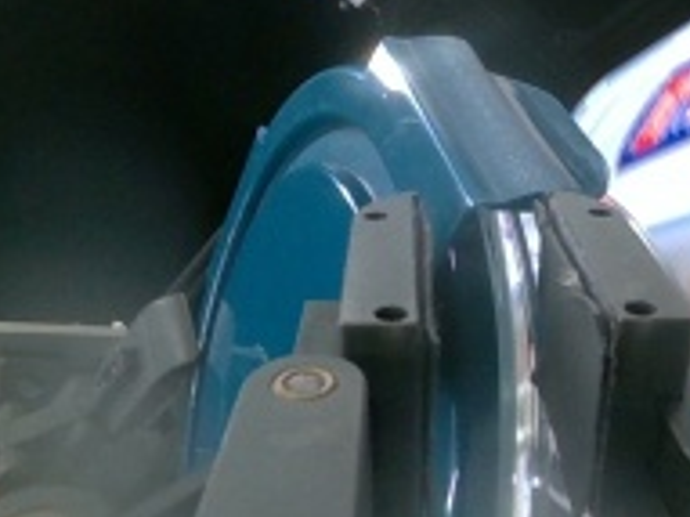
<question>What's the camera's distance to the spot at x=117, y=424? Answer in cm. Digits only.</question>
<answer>23.7</answer>
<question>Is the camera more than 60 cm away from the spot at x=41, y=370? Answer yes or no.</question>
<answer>No.</answer>
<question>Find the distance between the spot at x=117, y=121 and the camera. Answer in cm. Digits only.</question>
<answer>131.4</answer>
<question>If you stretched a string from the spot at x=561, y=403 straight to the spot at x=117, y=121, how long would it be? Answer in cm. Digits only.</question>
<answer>131.2</answer>
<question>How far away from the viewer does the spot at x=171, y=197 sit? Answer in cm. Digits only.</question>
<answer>131.9</answer>
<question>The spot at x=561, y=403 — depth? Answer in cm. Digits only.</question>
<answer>8.7</answer>
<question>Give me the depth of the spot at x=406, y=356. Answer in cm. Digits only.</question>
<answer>7.8</answer>
